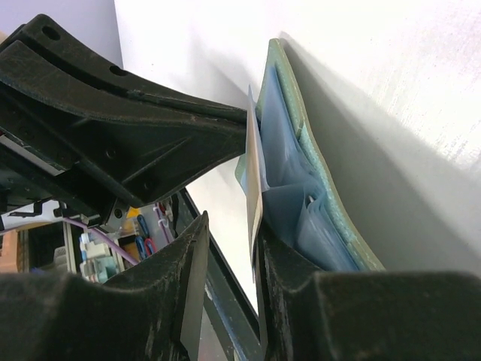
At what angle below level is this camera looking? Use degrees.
25°
